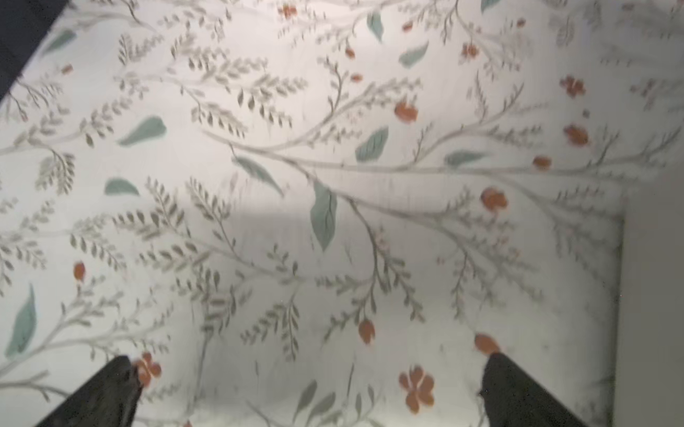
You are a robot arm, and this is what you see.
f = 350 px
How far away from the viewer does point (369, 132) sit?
roughly 8.9 inches

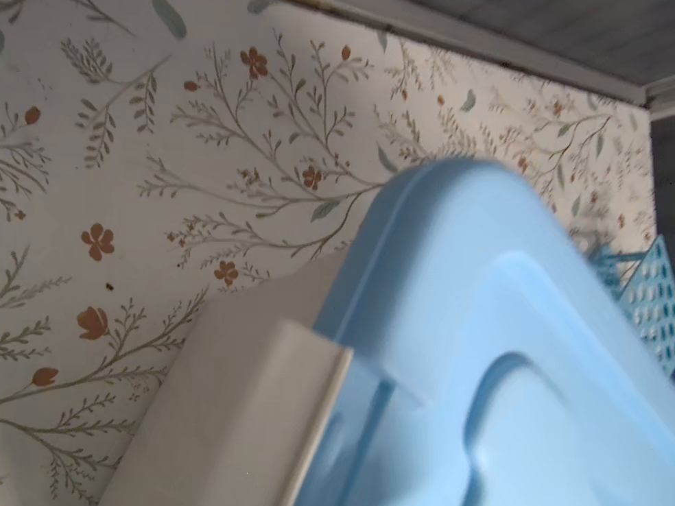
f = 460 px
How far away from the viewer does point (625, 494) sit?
roughly 7.0 inches

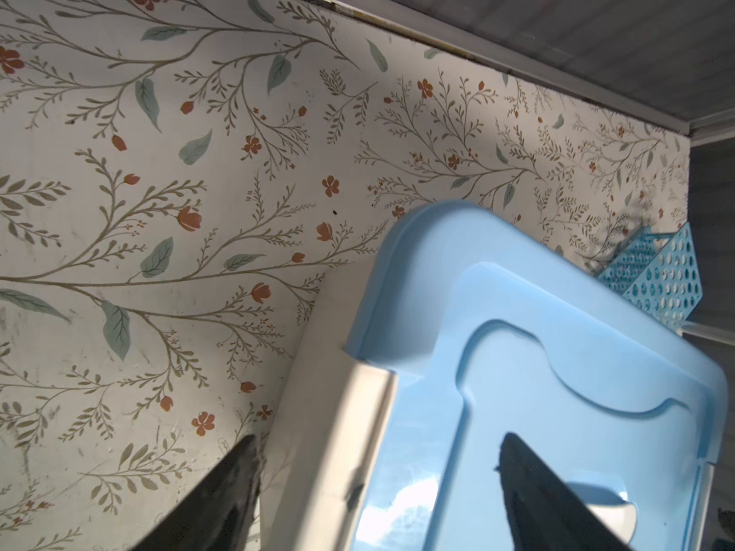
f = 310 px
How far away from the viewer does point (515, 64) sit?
roughly 15.3 inches

